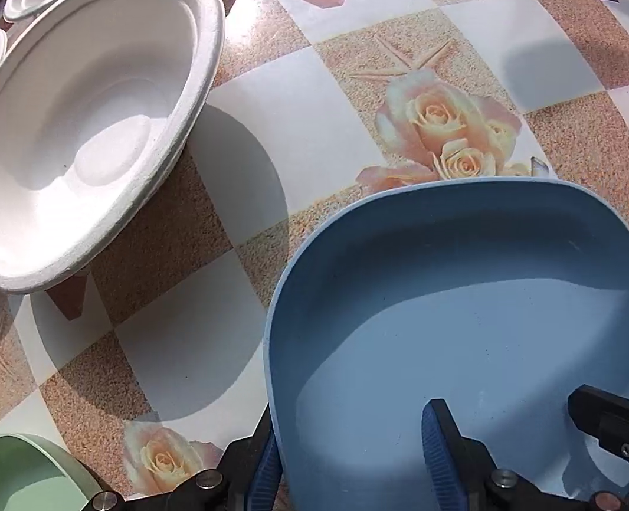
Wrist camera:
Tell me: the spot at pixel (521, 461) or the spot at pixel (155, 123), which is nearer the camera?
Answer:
the spot at pixel (521, 461)
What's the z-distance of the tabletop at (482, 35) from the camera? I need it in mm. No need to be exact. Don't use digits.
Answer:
one hundred thirty-three millimetres
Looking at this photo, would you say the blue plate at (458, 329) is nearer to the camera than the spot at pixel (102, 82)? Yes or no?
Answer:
yes
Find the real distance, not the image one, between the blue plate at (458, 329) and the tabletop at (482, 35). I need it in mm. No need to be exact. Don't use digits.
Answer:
one hundred thirty-four millimetres
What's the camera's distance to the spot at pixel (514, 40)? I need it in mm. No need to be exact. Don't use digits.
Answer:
one hundred thirty-two millimetres
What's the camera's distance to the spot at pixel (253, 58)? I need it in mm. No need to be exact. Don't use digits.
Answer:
one hundred thirty-nine millimetres
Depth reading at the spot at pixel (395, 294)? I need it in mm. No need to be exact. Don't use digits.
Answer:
one hundred twenty-one millimetres
